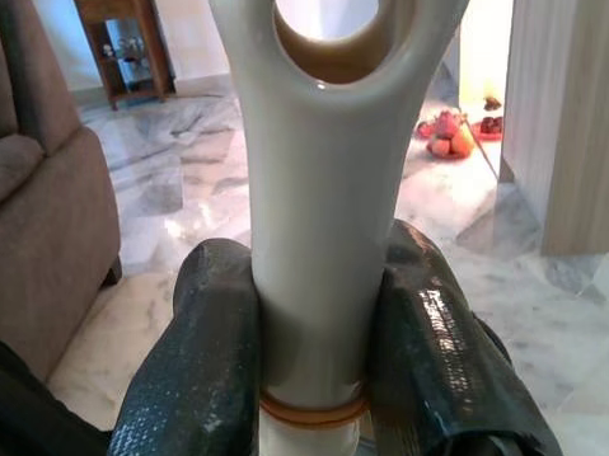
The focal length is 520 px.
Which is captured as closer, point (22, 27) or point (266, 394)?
point (266, 394)

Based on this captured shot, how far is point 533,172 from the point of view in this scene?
1.304 meters

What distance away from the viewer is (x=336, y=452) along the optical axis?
10.1 cm

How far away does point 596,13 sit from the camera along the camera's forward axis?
982 millimetres

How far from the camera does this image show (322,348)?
0.269ft

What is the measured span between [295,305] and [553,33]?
123.6 cm

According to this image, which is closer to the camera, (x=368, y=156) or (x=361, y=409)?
(x=368, y=156)

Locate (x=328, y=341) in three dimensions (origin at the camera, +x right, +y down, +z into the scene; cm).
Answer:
(0.4, 1.8, 8.1)

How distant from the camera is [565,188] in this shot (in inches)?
46.83

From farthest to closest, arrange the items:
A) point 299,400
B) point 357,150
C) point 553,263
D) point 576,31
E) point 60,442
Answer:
point 553,263
point 576,31
point 60,442
point 299,400
point 357,150

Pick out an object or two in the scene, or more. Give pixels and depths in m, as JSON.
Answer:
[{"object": "broom handle", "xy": [328, 250], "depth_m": 0.072}]

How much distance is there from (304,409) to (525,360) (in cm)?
107.3

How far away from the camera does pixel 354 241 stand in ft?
0.237

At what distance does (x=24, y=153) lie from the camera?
1000mm

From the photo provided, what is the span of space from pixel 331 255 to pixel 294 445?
4.4 cm

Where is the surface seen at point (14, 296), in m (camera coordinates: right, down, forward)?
(-0.533, 0.126, 0.918)

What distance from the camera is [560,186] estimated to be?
1190mm
